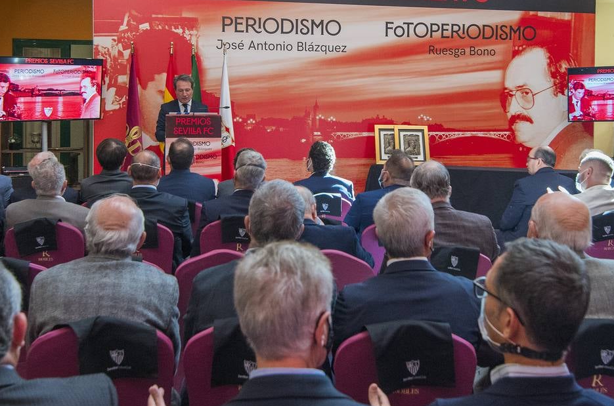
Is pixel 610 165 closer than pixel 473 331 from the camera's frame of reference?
No

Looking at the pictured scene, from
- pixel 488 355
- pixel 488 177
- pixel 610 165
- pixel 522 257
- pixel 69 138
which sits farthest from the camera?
pixel 69 138

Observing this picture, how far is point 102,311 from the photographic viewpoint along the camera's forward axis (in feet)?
8.14

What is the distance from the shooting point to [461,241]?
3683 millimetres

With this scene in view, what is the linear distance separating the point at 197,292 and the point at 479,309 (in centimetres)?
95

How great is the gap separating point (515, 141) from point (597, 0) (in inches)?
277

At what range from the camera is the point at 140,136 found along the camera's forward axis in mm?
7771

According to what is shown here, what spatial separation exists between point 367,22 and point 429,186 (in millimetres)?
4892

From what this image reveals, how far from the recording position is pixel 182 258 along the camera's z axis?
4223 millimetres

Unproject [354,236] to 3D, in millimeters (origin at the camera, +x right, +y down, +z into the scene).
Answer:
(226, 157, 3509)

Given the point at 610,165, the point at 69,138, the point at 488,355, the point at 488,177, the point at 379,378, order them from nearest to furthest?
the point at 379,378, the point at 488,355, the point at 610,165, the point at 488,177, the point at 69,138

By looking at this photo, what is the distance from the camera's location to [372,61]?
832cm

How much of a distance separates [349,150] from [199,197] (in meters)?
3.44

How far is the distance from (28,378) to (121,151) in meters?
2.98

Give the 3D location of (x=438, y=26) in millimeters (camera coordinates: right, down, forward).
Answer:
(1509, -2018, 8396)

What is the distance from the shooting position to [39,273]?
273 cm

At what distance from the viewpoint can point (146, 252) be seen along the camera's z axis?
3779mm

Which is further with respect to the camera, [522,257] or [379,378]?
[379,378]

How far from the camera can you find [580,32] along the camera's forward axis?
28.5ft

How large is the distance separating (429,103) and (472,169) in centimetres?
132

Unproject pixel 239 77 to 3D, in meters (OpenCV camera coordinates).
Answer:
(-0.73, -1.36, 8.06)

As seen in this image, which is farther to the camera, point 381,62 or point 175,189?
point 381,62

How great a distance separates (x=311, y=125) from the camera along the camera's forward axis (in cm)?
822
